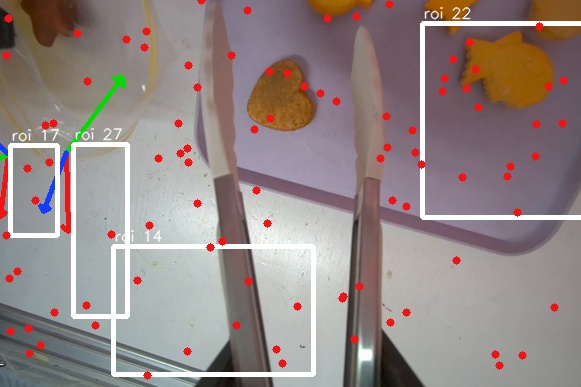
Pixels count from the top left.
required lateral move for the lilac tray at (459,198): Right.
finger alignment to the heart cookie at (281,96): 0.03 metres left, then 0.07 metres up.
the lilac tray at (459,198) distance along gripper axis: 0.13 metres.
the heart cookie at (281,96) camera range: 0.19 metres.
